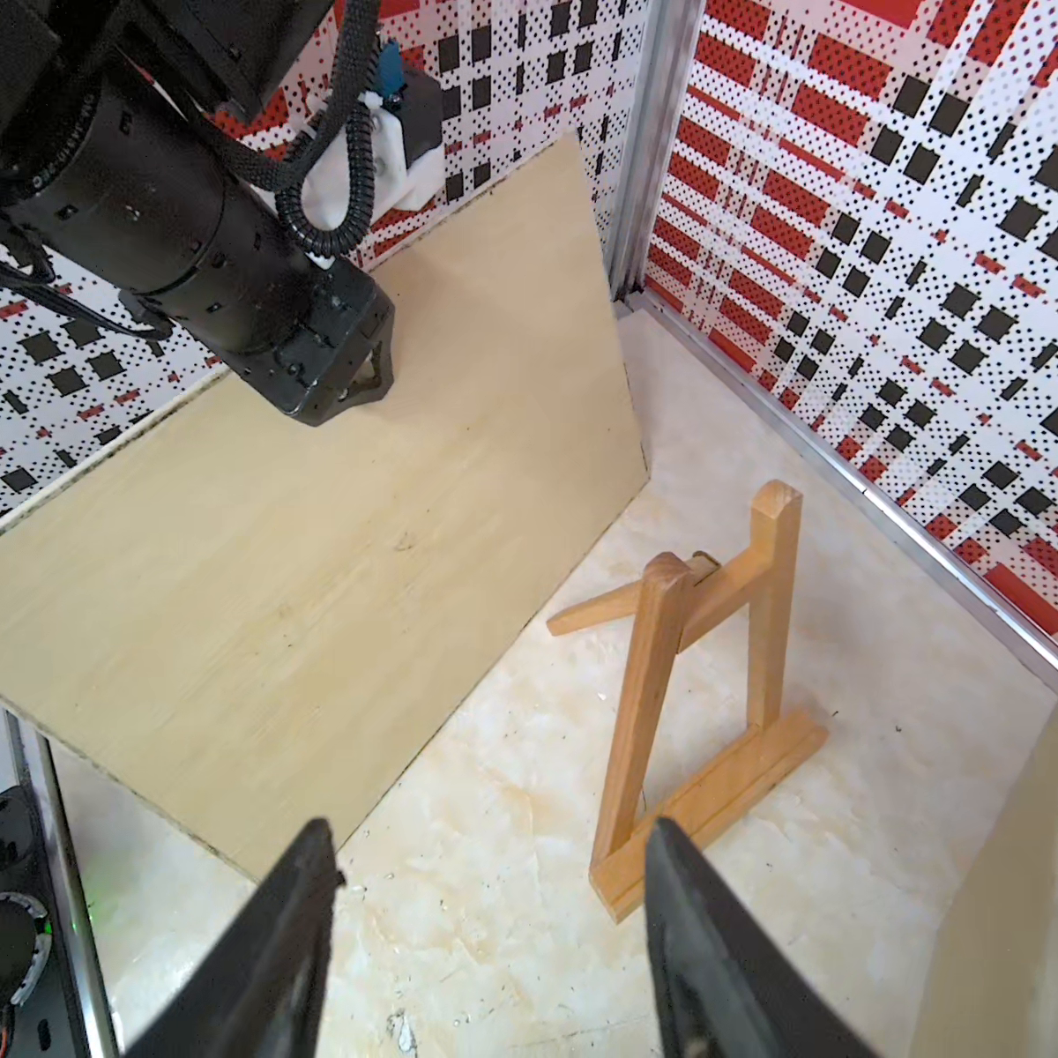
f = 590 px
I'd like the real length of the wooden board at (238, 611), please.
approx. 0.438 m

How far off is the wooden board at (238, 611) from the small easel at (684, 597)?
approx. 0.229 m

